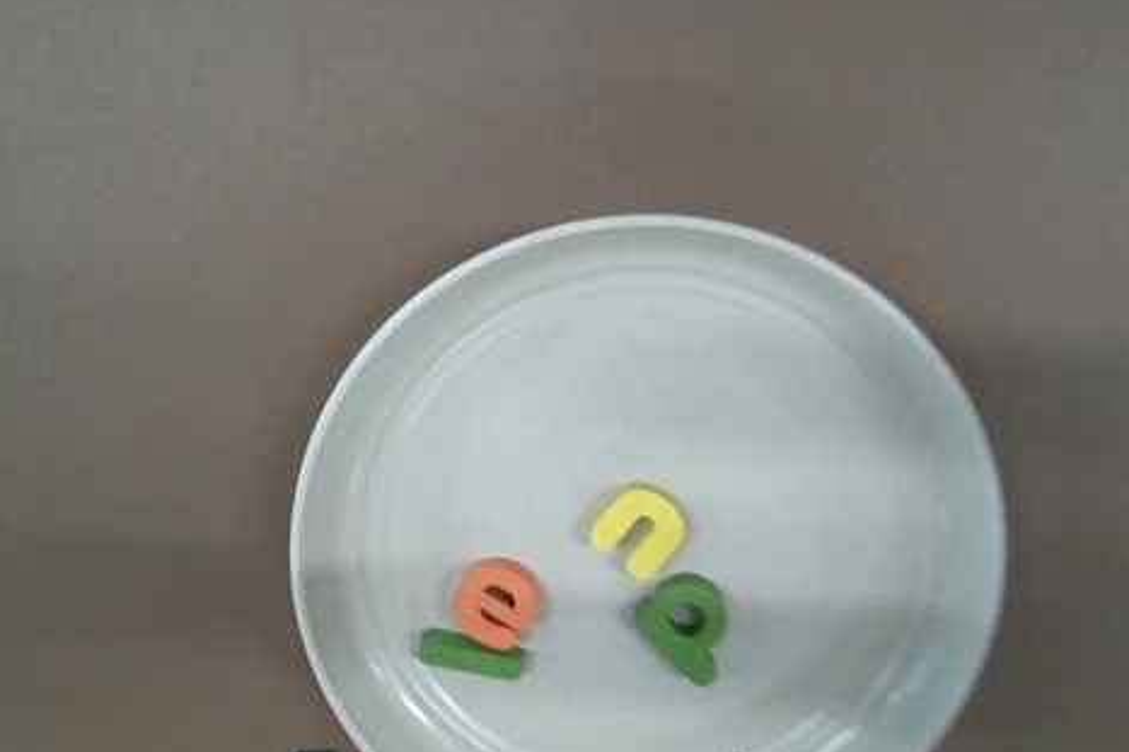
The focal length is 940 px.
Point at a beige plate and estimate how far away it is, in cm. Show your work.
Position in the image: (789, 405)
Edges: (291, 550), (1006, 550)
Size in the image = 1006 - 291 = 715 px
True size ≈ 19.8 cm
Depth = focal length * true size / size in the image = 940 * 19.8 / 715 = 26.0 cm
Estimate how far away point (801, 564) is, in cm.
28.0
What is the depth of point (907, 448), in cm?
26.2
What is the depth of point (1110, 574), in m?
0.285
